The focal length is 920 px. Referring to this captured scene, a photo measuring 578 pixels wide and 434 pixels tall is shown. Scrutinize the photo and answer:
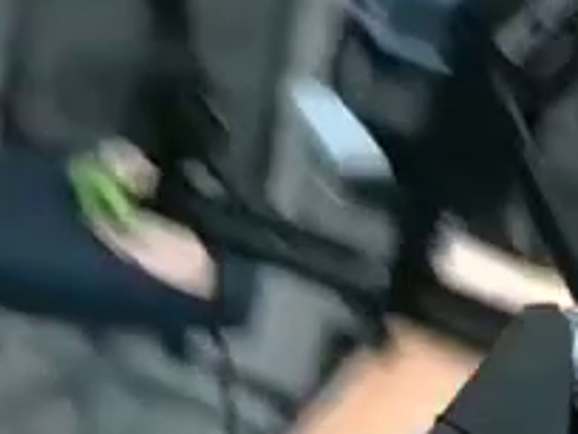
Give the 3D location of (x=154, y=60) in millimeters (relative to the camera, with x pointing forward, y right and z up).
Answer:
(826, -111, 135)

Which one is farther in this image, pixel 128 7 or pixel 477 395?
pixel 128 7

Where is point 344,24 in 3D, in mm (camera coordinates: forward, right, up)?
(2658, 167, 558)

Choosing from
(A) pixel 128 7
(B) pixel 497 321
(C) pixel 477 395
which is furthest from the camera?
(A) pixel 128 7

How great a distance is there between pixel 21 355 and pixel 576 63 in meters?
1.809

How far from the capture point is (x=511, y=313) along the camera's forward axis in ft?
2.728

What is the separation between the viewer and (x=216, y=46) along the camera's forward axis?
167.9cm

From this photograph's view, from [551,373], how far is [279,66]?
1625 mm

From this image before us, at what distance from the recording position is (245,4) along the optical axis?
165.6 centimetres

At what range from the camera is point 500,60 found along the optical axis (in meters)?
0.337

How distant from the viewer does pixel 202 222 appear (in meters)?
0.888

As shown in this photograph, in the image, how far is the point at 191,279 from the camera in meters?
1.428

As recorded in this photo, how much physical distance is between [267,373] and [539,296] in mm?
1154

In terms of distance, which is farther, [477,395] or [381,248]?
[381,248]

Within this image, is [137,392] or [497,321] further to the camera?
[137,392]

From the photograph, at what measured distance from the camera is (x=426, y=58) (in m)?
2.524

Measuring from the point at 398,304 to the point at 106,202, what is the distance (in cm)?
80.0

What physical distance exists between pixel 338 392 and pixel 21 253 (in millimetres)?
817

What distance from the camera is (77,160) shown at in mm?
1694

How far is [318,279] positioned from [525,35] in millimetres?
534

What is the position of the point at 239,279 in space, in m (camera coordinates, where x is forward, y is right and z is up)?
(1.455, -0.068, -0.095)

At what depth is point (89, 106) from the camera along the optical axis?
1.731 metres

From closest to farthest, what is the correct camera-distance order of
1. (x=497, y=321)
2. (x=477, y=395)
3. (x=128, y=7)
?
(x=477, y=395) → (x=497, y=321) → (x=128, y=7)
